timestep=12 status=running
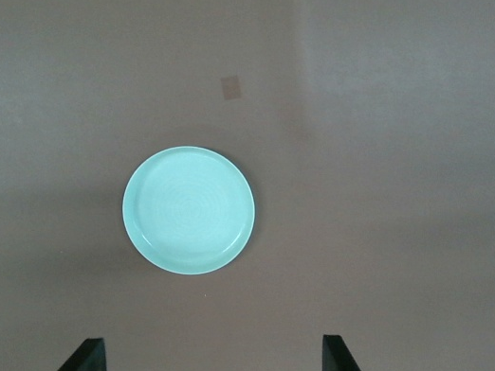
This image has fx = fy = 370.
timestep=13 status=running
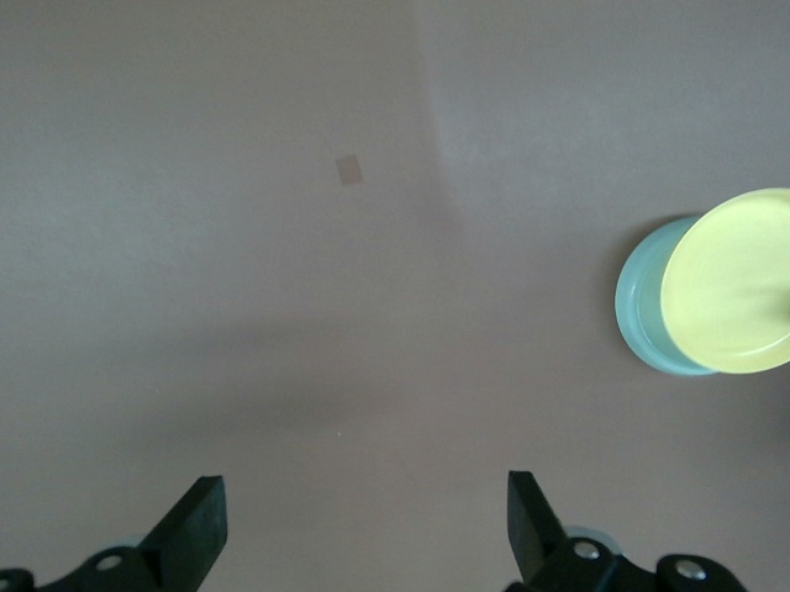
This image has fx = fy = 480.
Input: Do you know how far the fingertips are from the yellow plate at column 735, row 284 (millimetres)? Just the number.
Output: 447
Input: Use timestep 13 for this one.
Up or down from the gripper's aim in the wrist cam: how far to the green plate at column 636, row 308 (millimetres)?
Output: 23 up
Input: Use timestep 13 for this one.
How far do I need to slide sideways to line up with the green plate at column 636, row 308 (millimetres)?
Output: 266 to the right
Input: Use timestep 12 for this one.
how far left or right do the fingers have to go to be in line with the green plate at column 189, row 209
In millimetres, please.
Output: 62 to the left
